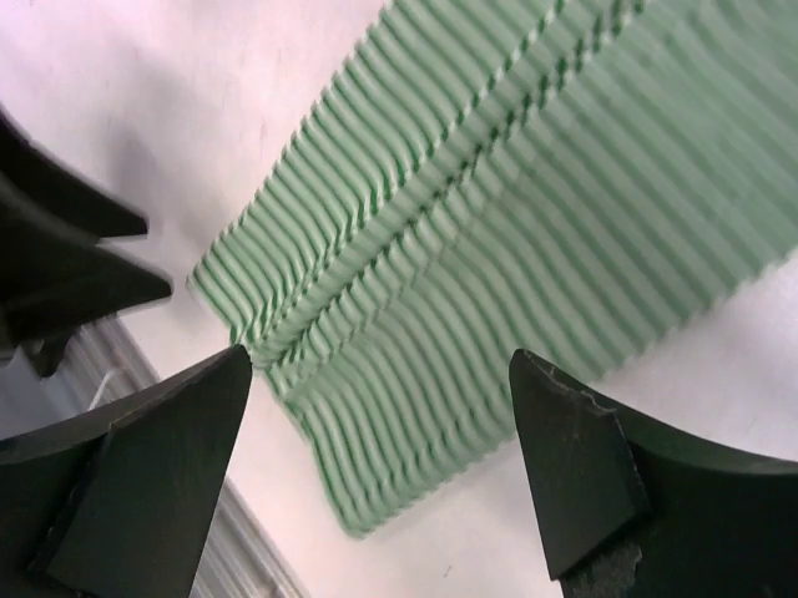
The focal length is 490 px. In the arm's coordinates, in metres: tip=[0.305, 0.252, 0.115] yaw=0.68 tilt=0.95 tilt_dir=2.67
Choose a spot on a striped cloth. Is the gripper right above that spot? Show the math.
Striped cloth: pixel (544, 177)
Going straight down, the gripper lands at: (488, 332)
Gap right in the picture ≈ 0.026 m
Gap up in the picture ≈ 0.070 m
Picture right, in the arm's axes = (cos(yaw), sin(yaw)) = (cos(0.68), sin(0.68)) = (0.778, 0.629)
Picture up, in the arm's axes = (-sin(yaw), cos(yaw)) = (-0.629, 0.778)
Move = gap right × picture right + gap up × picture up = 0.026 × (0.778, 0.629) + 0.070 × (-0.629, 0.778) = (-0.024, 0.071) m
New position = tip + move = (0.305, 0.252) + (-0.024, 0.071) = (0.281, 0.323) m
Distance to move = √((-0.024)² + 0.071²) = 0.075 m
Lined up (within 0.02 m)? 0.075 ≥ 0.02, so no
